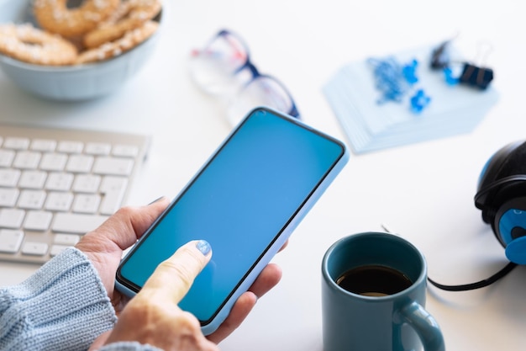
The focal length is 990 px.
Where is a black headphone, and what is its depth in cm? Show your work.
Pixel: (502, 208)
Opposite edges: (486, 285), (513, 142)
Span in pixels = sqrt((513 - 486)^2 + (285 - 142)^2) = 146 px
Real span: about 10.1 cm
Depth = focal length * real span / span in pixels = 990 * 10.1 / 146 = 68.5 cm
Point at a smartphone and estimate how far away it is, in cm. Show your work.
Pixel: (239, 209)
Opposite edges: (133, 295), (314, 130)
Span in pixels = sqrt((314 - 133)^2 + (295 - 130)^2) = 245 px
Real span: about 17.0 cm
Depth = focal length * real span / span in pixels = 990 * 17.0 / 245 = 68.7 cm
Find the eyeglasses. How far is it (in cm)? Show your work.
Pixel: (237, 78)
Opposite edges: (194, 50), (298, 118)
Span in pixels = sqrt((298 - 194)^2 + (118 - 50)^2) = 124 px
Real span: about 11.0 cm
Depth = focal length * real span / span in pixels = 990 * 11.0 / 124 = 87.8 cm
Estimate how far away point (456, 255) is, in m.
0.714
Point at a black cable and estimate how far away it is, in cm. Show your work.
Pixel: (478, 283)
Opposite edges: (433, 284), (516, 266)
Span in pixels = sqrt((516 - 433)^2 + (284 - 266)^2) = 85 px
Real span: about 6.0 cm
Depth = focal length * real span / span in pixels = 990 * 6.0 / 85 = 69.9 cm
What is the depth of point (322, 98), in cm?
85.2
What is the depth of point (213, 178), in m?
0.708
